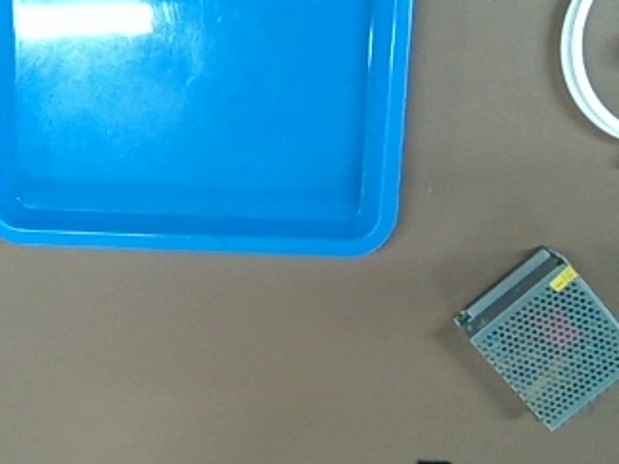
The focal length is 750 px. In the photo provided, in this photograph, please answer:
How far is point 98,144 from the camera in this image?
0.59m

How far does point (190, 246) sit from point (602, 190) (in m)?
0.34

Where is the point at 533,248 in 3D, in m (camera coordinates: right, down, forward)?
(0.187, 0.013, 0.644)

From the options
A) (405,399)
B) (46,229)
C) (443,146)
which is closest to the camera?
(46,229)

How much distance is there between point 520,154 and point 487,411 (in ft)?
0.74

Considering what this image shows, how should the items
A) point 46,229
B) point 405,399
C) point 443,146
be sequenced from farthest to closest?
point 405,399
point 443,146
point 46,229

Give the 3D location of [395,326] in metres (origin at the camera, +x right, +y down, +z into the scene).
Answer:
(0.072, 0.081, 0.648)

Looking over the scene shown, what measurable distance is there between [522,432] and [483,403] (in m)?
0.04

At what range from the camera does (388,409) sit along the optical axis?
2.176 feet

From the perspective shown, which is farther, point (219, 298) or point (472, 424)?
point (472, 424)

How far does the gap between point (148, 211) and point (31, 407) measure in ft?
0.68

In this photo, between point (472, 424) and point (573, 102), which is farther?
point (472, 424)

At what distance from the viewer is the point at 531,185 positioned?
0.63 m

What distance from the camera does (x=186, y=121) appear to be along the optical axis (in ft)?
1.95

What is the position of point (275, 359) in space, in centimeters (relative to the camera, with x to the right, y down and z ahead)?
(-3.1, 11.0, 64.5)

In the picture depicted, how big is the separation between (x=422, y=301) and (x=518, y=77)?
0.20 meters

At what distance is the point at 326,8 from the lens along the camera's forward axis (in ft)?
1.93

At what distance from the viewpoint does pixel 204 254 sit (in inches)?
24.42

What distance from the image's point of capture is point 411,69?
604 mm

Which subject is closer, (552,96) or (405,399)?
(552,96)

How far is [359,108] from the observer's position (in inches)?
23.84

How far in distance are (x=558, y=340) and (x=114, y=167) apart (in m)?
0.39

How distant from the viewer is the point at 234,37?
1.920ft
